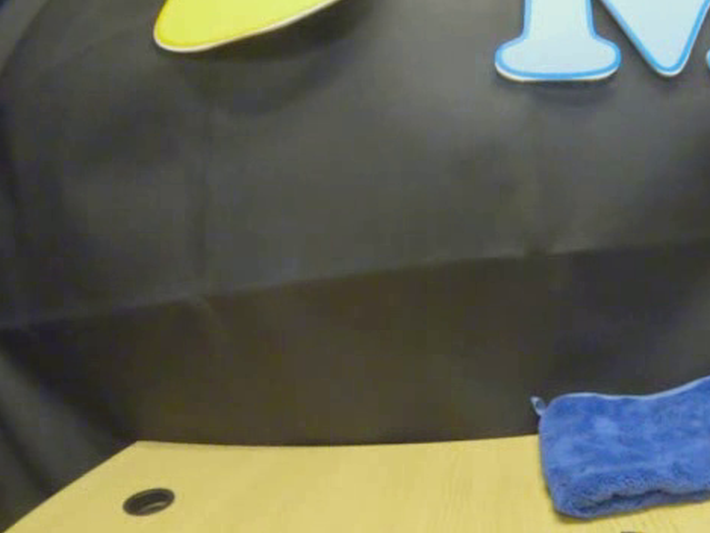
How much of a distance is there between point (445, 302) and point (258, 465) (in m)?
0.28

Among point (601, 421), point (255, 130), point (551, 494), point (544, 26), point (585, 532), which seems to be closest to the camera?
point (585, 532)

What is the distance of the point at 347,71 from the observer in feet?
1.58

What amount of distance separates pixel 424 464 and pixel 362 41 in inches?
19.06

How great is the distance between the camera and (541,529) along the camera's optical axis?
26.5 centimetres

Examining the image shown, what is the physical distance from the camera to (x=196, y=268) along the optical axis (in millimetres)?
517

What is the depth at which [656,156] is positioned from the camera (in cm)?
39.2

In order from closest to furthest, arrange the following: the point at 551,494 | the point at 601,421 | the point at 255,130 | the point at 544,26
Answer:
the point at 551,494 < the point at 601,421 < the point at 544,26 < the point at 255,130

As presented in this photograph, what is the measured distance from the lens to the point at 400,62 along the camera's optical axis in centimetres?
46.6

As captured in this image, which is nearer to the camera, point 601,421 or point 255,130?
point 601,421

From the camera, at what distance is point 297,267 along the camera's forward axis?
1.596 feet

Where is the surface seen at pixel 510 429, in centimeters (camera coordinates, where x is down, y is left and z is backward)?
(18.8, -15.0, -44.7)

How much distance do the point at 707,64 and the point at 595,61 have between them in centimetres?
12.4

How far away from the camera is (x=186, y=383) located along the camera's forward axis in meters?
0.54

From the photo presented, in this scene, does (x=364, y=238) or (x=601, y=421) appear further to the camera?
(x=364, y=238)

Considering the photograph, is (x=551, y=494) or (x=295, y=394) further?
(x=295, y=394)

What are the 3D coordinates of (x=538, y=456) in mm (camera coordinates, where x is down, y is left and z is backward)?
(197, -157, -386)

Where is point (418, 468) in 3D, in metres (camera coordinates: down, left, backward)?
(0.208, -0.046, -0.411)

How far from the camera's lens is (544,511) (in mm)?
288

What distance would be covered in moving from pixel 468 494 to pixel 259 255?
0.32 metres

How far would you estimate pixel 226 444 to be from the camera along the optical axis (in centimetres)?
54.7

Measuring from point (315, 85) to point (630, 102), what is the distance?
32.1 centimetres

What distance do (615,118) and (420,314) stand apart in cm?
28.7
